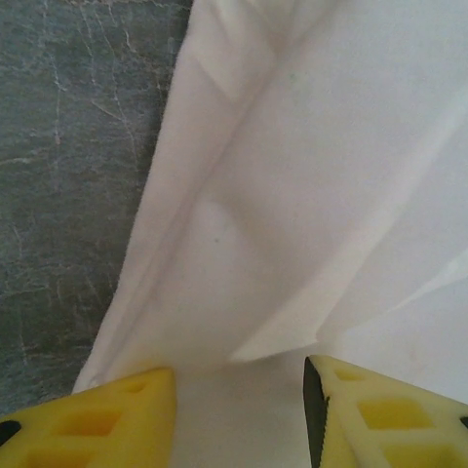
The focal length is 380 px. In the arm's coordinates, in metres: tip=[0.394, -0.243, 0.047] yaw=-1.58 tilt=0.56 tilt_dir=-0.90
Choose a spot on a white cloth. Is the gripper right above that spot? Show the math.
White cloth: at (347, 190)
Where the gripper would land: (209, 348)
Error right in the image ≈ 0.048 m
Error up in the image ≈ 0.044 m
Image right, in the arm's axes = (cos(yaw), sin(yaw)) = (cos(-1.58), sin(-1.58)) = (-0.009, -1.000)
Image up, in the arm's axes = (-sin(yaw), cos(yaw)) = (1.000, -0.009)
Move = error right × image right + error up × image up = 0.048 × (-0.009, -1.000) + 0.044 × (1.000, -0.009) = (0.044, -0.048) m
Target = tip + move = (0.394, -0.243) + (0.044, -0.048) = (0.438, -0.291) m
Length of the move = √(0.044² + (-0.048)²) = 0.065 m
Lined up (within 0.02 m)? 0.065 ≥ 0.02, so no
